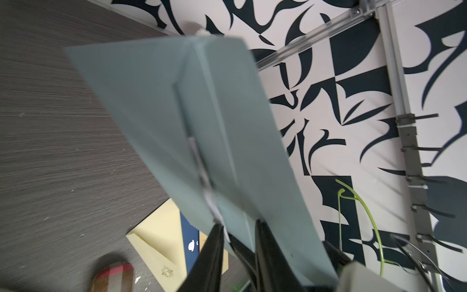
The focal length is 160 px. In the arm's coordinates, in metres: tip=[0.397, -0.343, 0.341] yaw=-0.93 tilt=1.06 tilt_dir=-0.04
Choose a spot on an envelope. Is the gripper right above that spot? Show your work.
Envelope: at (167, 251)
Where the gripper would land: (108, 203)
Offset right in the image ≈ 0.123 m
Offset up in the image ≈ -0.102 m
Image right, in the arm's axes = (cos(yaw), sin(yaw)) = (cos(-0.93), sin(-0.93)) = (0.598, -0.802)
Image up, in the arm's axes = (-sin(yaw), cos(yaw)) = (0.802, 0.598)
Move = offset right × image right + offset up × image up = 0.123 × (0.598, -0.802) + (-0.102) × (0.802, 0.598) = (-0.008, -0.160) m
Goal = tip + move = (0.397, -0.343) + (-0.008, -0.160) = (0.389, -0.503) m
Distance to move = √((-0.008)² + (-0.160)²) = 0.160 m
Lined up (within 0.02 m)? 0.160 ≥ 0.02, so no
